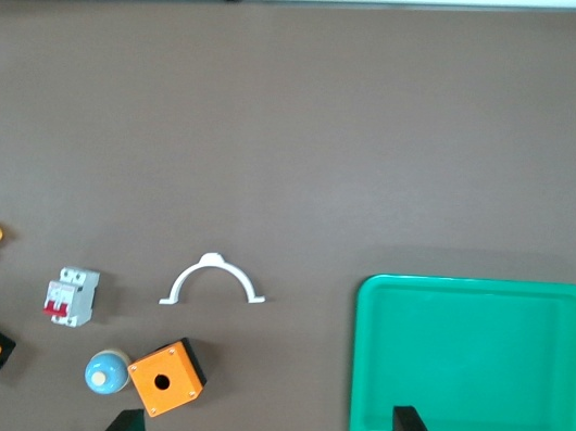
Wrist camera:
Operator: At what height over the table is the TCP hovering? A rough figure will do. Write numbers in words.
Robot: forty-six centimetres
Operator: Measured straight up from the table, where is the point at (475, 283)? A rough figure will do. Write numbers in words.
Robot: two centimetres
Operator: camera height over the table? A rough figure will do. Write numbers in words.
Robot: sixty-two centimetres
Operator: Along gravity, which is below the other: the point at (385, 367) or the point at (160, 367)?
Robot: the point at (385, 367)
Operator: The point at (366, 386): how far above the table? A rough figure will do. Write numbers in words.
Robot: two centimetres
